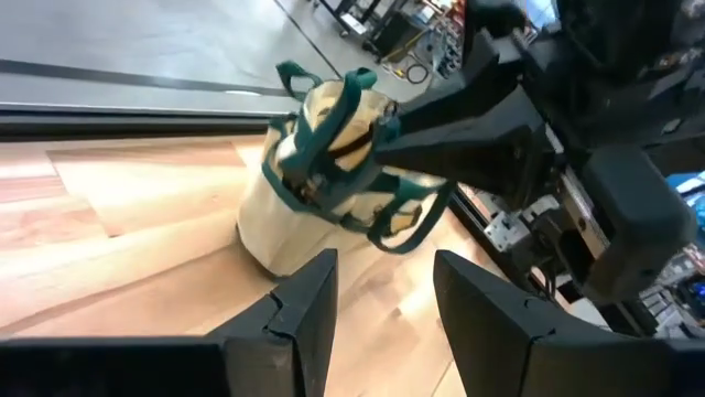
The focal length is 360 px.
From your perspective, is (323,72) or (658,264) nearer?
(658,264)

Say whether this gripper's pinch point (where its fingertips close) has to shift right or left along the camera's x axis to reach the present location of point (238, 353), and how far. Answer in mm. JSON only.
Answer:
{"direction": "left", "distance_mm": 23}

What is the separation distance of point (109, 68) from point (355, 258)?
1648 mm

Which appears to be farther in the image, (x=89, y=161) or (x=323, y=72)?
(x=323, y=72)

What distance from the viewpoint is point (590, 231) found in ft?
0.47

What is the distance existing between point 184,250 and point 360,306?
18.0 cm

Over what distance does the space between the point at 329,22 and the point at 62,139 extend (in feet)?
13.25

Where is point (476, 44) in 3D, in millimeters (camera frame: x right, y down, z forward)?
(66, -86, 195)

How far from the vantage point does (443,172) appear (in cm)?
18.5

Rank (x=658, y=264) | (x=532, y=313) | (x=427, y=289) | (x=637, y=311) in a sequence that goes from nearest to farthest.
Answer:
(x=532, y=313) → (x=658, y=264) → (x=427, y=289) → (x=637, y=311)

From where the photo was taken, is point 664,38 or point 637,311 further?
point 637,311

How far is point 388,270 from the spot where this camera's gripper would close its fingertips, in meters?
0.34

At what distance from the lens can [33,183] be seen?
0.25 metres

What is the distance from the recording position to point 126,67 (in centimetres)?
157.6

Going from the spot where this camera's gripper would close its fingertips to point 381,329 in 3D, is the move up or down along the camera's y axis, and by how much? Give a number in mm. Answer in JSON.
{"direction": "down", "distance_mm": 112}

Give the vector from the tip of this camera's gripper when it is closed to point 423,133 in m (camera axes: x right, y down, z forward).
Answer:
(0.024, -0.053, 0.070)

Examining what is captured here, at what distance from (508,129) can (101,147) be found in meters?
0.32

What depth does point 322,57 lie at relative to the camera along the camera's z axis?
10.176ft

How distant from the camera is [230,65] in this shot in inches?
83.24

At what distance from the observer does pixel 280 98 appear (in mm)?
2244

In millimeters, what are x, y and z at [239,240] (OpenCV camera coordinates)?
(-107, 36, 328)

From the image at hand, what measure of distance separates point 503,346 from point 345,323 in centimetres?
29.3

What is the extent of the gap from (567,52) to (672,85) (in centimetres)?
4.4

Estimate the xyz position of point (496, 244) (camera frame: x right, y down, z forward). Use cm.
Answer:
(26.3, 7.9, 66.5)

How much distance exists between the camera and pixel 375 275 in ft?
1.38

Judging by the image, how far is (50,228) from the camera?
0.775 feet

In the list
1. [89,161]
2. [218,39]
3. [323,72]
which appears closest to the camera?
[89,161]
